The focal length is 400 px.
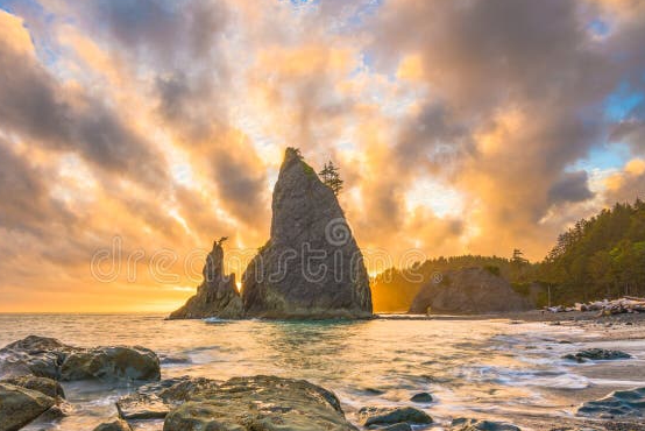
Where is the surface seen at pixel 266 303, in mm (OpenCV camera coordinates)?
(-9946, 15162, 65668)

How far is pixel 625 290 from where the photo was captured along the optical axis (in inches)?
2772

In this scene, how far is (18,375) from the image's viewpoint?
7312 millimetres

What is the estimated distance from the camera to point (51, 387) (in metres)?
6.21

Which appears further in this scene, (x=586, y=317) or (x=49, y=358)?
(x=586, y=317)

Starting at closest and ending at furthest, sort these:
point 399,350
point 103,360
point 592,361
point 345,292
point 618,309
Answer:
1. point 103,360
2. point 592,361
3. point 399,350
4. point 618,309
5. point 345,292

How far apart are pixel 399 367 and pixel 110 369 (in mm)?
7542

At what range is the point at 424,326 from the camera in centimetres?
3720

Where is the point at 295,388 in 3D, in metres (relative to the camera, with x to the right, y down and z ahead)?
(-0.41, 2.43, 5.35)

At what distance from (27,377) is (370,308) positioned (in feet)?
222

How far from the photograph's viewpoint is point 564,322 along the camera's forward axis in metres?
35.4

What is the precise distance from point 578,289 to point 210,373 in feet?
283

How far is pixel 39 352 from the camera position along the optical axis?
9781 millimetres

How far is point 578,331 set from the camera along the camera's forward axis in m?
24.8

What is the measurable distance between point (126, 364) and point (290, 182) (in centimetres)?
6343

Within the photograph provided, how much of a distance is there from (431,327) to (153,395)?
31237mm

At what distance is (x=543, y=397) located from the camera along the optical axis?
7211 millimetres

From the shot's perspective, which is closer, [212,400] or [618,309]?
[212,400]

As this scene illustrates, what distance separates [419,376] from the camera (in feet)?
31.0

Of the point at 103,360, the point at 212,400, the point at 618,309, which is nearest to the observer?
the point at 212,400

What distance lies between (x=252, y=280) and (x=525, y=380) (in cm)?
6202

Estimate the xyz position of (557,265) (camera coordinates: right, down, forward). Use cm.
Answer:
(4568, 1051, 8611)

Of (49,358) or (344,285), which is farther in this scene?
(344,285)
